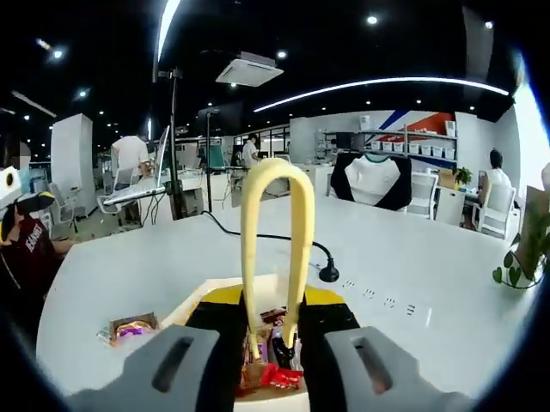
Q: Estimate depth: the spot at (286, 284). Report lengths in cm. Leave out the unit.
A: 25.8
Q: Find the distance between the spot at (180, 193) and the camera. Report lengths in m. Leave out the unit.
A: 0.788
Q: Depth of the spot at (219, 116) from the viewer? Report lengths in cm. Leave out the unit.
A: 172.1
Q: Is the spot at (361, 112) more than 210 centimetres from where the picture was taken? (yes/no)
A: Yes.
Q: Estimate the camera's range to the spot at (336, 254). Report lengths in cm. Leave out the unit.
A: 38.2
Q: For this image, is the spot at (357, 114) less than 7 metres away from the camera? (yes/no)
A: Yes.
